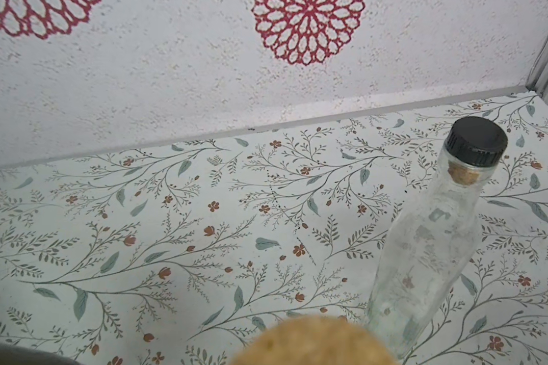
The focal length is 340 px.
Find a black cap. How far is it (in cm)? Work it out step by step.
Location: (477, 139)
Edges: (451, 129), (502, 154)
Apparent span = √((502 - 451)² + (154 - 129)²) = 57 px
Real span ≈ 3.0 cm
Distance from the camera = focal length × real span / apparent span = 340 × 3.0 / 57 = 17.9 cm
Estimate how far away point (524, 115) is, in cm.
61.0
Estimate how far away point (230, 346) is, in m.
0.379
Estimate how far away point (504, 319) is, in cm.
39.5
